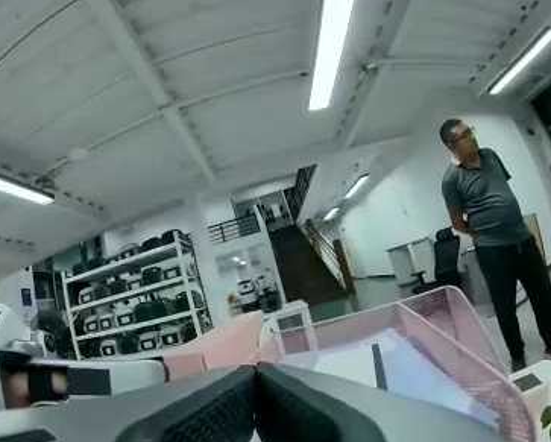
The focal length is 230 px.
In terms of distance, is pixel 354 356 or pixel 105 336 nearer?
pixel 354 356

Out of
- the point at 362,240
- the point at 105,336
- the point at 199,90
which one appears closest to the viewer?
the point at 199,90

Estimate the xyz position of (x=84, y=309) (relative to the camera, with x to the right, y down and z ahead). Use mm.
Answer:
(-2808, 1236, 2560)

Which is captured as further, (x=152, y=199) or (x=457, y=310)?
(x=152, y=199)

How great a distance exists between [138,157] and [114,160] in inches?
11.27

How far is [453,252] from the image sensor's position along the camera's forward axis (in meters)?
2.478

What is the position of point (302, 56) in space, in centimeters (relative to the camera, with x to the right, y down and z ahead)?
(26.3, -148.9, 188.6)

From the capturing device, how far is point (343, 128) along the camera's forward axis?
3.140 meters

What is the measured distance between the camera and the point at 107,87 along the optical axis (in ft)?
4.783

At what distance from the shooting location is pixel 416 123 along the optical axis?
317.8 cm

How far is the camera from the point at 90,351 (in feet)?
8.010

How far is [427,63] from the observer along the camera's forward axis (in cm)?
216.5

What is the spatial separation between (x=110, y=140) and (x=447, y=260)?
162.65 inches

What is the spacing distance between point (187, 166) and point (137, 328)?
7.670 feet

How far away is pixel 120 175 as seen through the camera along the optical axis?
8.414 feet

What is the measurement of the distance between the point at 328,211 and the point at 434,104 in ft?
11.402

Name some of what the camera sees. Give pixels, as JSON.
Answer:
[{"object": "organizer", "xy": [489, 380]}, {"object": "notebook", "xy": [413, 374]}]

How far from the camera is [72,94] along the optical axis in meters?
1.337
